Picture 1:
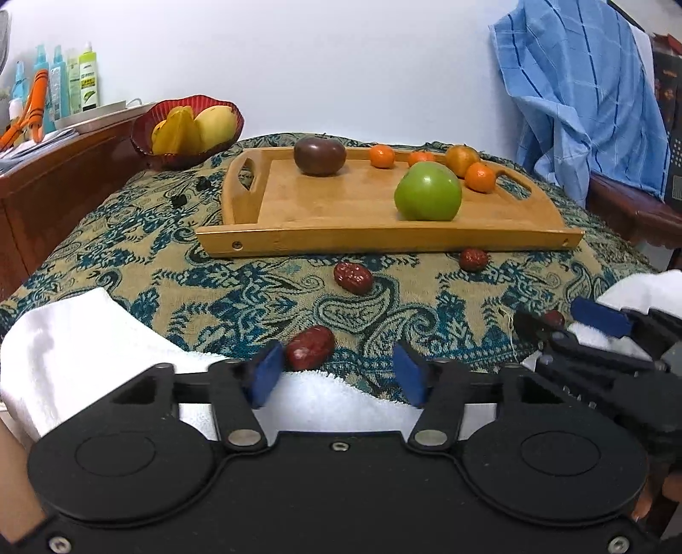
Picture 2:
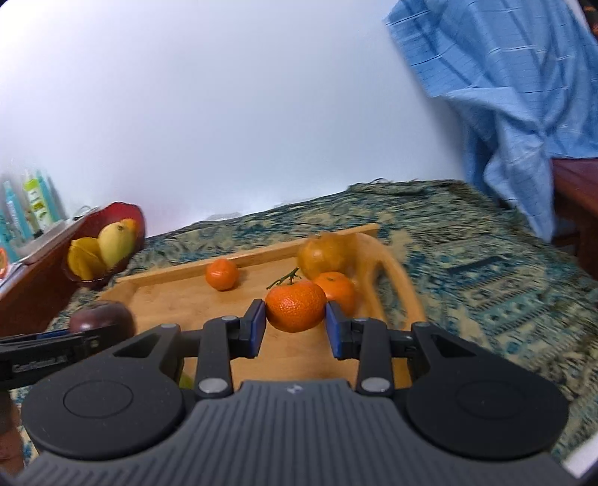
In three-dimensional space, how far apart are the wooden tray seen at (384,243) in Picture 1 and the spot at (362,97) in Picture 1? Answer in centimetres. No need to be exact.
60 cm

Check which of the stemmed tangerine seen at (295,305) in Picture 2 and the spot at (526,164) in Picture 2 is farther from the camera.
the spot at (526,164) in Picture 2

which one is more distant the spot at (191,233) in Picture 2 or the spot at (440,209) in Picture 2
the spot at (191,233) in Picture 2

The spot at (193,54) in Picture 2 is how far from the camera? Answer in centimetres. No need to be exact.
51 cm

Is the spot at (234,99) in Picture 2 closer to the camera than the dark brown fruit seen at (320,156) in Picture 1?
no

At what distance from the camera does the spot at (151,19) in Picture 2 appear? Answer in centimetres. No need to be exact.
45 cm

